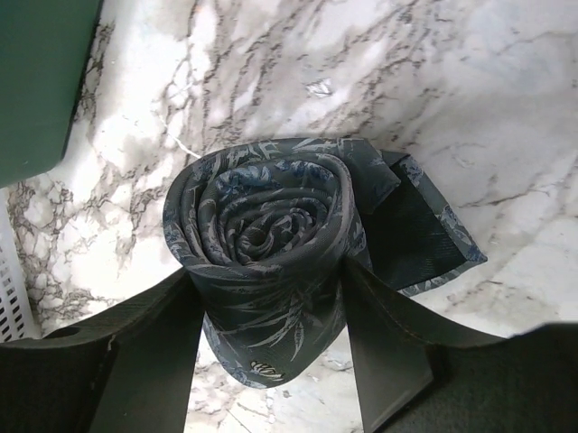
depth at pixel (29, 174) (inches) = 8.5
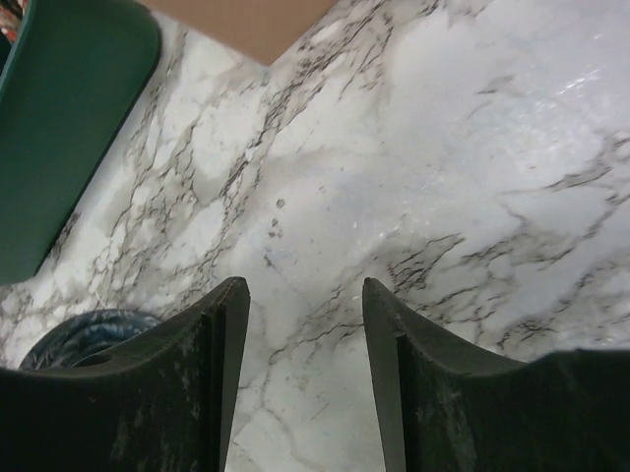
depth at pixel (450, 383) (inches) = 2.0
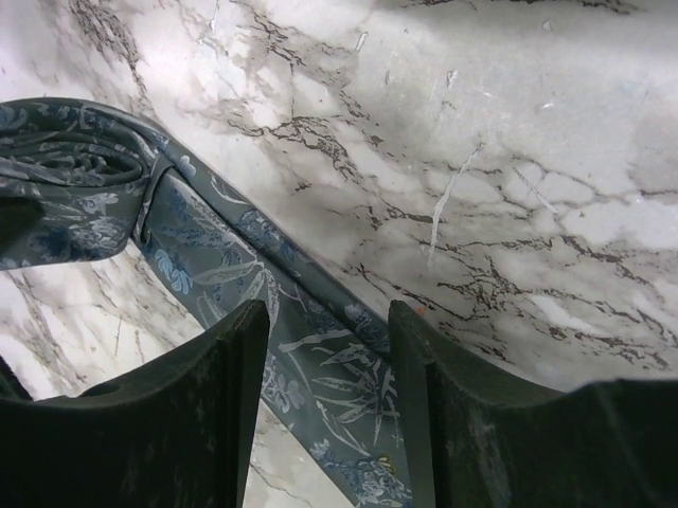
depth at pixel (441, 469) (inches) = 2.8
